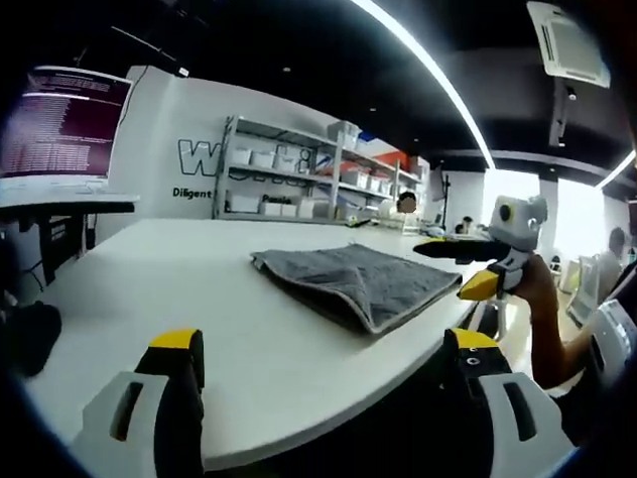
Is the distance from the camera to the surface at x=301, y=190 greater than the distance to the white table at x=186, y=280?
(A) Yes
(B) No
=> (A) Yes
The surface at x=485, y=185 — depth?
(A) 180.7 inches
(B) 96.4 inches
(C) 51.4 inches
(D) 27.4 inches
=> (A) 180.7 inches
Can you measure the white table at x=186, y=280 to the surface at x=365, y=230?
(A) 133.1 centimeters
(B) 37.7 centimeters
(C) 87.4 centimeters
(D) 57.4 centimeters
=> (A) 133.1 centimeters
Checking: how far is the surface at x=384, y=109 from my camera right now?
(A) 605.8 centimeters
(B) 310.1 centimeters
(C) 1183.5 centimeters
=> (B) 310.1 centimeters
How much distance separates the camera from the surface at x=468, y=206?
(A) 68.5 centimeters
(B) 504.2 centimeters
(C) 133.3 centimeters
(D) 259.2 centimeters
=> (B) 504.2 centimeters
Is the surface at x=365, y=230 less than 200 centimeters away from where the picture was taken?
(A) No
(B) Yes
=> (B) Yes
